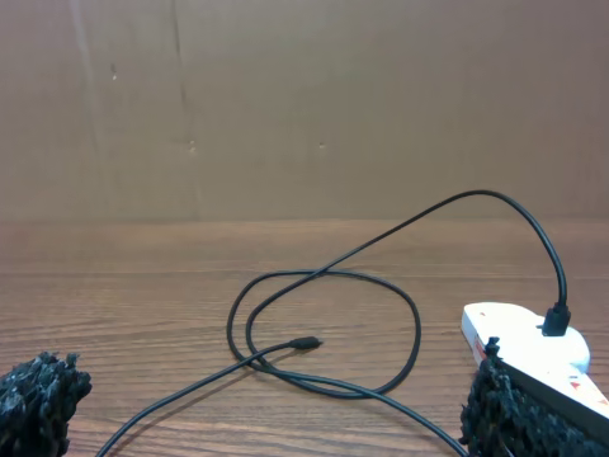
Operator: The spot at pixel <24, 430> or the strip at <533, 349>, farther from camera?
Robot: strip at <533, 349>
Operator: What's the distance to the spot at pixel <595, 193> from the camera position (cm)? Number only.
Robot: 61.9
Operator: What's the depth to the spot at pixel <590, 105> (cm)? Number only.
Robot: 56.9
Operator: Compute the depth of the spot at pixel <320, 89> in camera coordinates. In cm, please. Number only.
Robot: 56.7
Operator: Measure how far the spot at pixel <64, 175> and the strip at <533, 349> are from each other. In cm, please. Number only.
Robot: 65.6
